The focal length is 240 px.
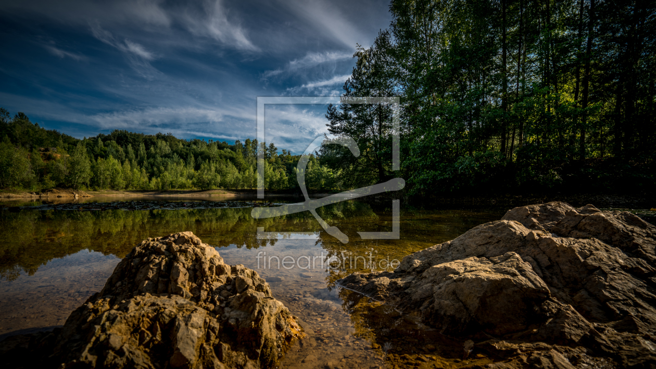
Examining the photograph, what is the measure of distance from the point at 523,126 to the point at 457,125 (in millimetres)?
3505

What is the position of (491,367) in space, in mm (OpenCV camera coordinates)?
(1415, 1585, 2104)

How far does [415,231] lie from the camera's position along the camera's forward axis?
28.1 feet

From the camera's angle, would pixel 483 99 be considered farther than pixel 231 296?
Yes

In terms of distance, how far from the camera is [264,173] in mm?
75625

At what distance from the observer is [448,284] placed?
9.76 feet

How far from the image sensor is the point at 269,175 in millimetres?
76188

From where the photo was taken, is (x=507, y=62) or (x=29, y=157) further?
(x=29, y=157)

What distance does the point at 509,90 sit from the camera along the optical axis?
15.0 meters

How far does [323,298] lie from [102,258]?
5542mm

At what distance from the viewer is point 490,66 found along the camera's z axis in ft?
51.4

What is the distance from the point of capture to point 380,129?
23.8m

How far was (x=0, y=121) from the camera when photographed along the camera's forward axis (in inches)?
2576

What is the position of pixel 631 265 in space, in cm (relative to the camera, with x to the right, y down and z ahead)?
(347, 93, 277)

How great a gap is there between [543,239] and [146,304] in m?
4.69

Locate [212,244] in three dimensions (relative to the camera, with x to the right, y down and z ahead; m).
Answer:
(-3.33, 1.74, 7.00)

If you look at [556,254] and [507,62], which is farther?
[507,62]

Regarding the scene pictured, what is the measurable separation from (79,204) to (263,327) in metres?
32.5

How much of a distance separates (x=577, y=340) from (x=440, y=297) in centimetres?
116

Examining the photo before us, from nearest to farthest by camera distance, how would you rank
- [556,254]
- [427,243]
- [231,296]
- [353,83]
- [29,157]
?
1. [231,296]
2. [556,254]
3. [427,243]
4. [353,83]
5. [29,157]

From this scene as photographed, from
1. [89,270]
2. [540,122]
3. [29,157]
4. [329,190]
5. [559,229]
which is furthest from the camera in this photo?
[29,157]

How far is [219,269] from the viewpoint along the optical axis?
2830 millimetres

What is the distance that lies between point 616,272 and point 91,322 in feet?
16.8
